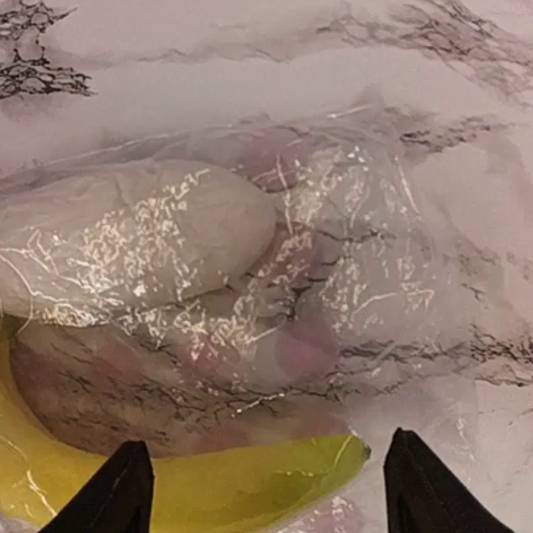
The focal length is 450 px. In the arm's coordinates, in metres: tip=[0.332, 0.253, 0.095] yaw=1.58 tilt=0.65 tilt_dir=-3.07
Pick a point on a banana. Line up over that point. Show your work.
Banana: at (217, 499)
Going straight down, the gripper lands at: (274, 397)
Gap right in the image ≈ -0.015 m
Gap up in the image ≈ -0.023 m
Image right, in the arm's axes = (cos(yaw), sin(yaw)) = (cos(1.58), sin(1.58)) = (-0.009, 1.000)
Image up, in the arm's axes = (-sin(yaw), cos(yaw)) = (-1.000, -0.009)
Move = gap right × image right + gap up × image up = -0.015 × (-0.009, 1.000) + (-0.023) × (-1.000, -0.009) = (0.023, -0.015) m
New position = tip + move = (0.332, 0.253) + (0.023, -0.015) = (0.355, 0.238) m
Distance to move = √(0.023² + (-0.015)²) = 0.027 m
Lined up already (within 0.02 m)? 0.027 ≥ 0.02, so no
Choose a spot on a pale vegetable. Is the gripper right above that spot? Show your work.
Pale vegetable: at (79, 249)
Going straight down, the gripper lands at: (274, 397)
Gap right in the image ≈ -0.068 m
Gap up in the image ≈ 0.057 m
Image right, in the arm's axes = (cos(yaw), sin(yaw)) = (cos(1.58), sin(1.58)) = (-0.009, 1.000)
Image up, in the arm's axes = (-sin(yaw), cos(yaw)) = (-1.000, -0.009)
Move = gap right × image right + gap up × image up = -0.068 × (-0.009, 1.000) + 0.057 × (-1.000, -0.009) = (-0.056, -0.069) m
New position = tip + move = (0.332, 0.253) + (-0.056, -0.069) = (0.276, 0.184) m
Distance to move = √((-0.056)² + (-0.069)²) = 0.089 m
Lined up (within 0.02 m)? 0.089 ≥ 0.02, so no
